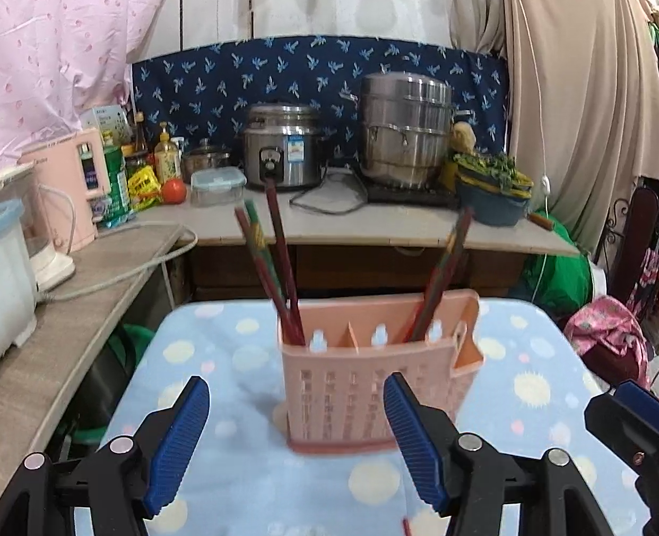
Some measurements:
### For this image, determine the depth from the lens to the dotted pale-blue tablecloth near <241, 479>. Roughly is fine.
258 millimeters

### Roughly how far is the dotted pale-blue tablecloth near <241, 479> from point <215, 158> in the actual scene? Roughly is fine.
992 millimeters

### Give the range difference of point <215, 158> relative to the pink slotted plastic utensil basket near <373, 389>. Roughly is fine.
757 millimeters

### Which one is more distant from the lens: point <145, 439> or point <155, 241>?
point <155, 241>

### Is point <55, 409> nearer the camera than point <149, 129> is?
yes

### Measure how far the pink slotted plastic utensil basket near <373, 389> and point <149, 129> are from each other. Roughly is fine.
1257 millimeters

